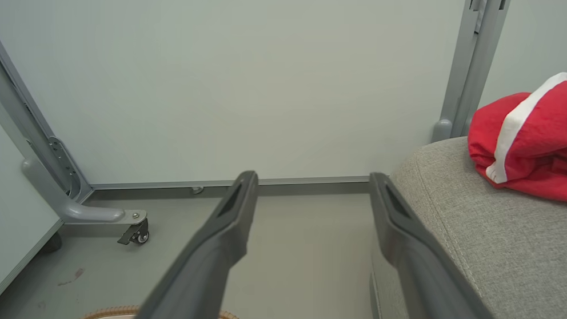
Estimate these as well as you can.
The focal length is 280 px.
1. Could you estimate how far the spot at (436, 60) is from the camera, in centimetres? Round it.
56
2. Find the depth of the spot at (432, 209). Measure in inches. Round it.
12
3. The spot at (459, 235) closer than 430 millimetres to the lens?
Yep
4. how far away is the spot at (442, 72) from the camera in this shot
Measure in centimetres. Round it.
57
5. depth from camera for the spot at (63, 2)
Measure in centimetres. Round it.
56
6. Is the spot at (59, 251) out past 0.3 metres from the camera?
Yep
